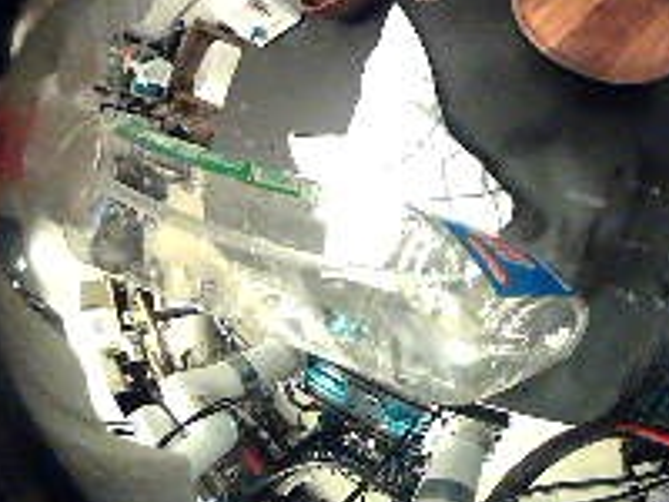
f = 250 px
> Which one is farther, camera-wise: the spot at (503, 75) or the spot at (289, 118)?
the spot at (289, 118)
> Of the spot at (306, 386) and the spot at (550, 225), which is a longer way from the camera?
the spot at (306, 386)
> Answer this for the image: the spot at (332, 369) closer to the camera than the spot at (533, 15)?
nope
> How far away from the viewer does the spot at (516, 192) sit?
24.3 centimeters
